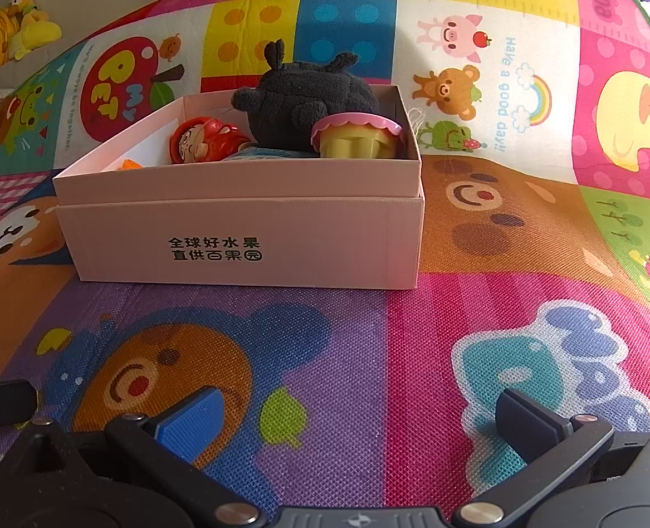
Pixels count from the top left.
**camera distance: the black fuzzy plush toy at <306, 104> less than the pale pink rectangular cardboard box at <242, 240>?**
No.

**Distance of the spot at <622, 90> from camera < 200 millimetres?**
No.

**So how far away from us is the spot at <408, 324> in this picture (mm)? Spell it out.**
One hundred eighty-eight millimetres.

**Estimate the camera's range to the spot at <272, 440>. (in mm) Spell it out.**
One hundred forty-one millimetres.

